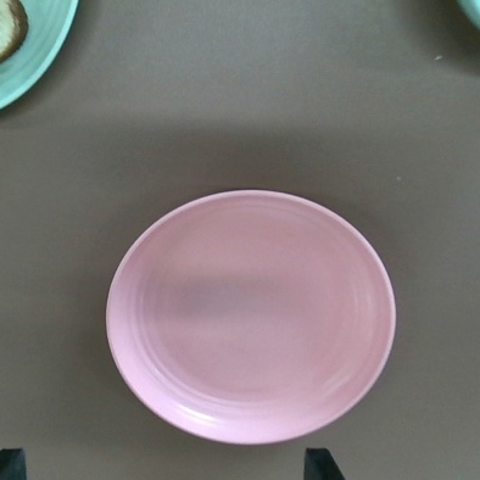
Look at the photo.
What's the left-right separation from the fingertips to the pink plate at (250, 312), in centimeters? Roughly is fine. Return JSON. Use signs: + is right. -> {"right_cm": 5}
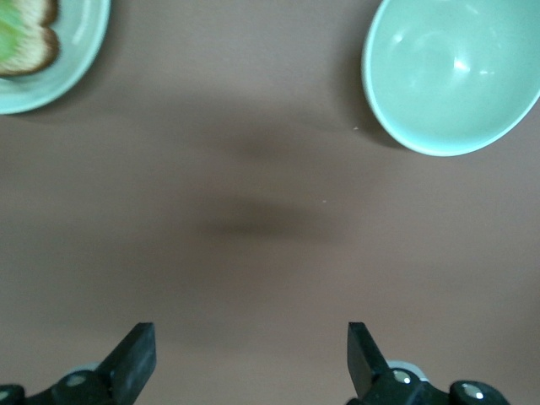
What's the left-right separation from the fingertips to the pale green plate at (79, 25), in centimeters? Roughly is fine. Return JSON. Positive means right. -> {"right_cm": -13}
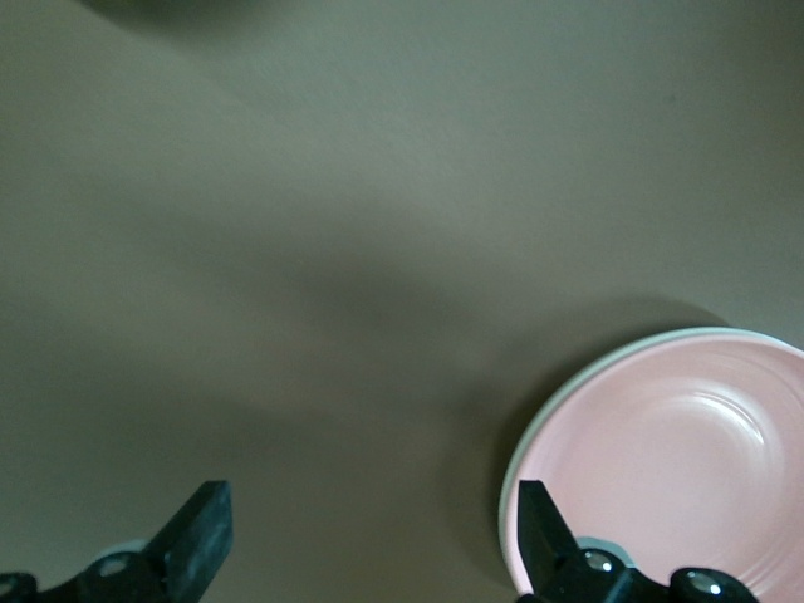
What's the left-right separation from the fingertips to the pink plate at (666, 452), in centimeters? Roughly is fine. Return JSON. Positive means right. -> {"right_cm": 16}
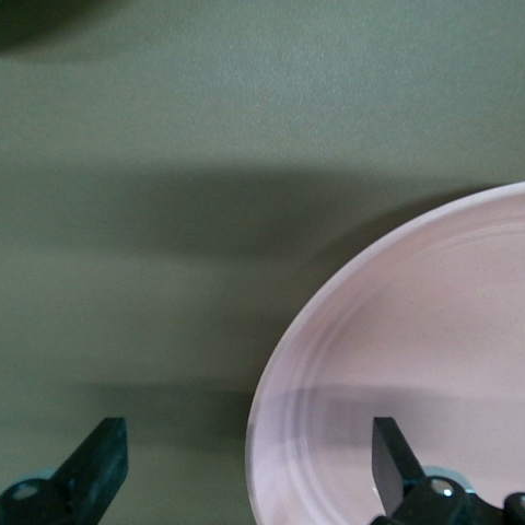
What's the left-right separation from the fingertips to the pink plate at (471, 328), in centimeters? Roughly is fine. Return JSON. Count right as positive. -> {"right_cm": 8}
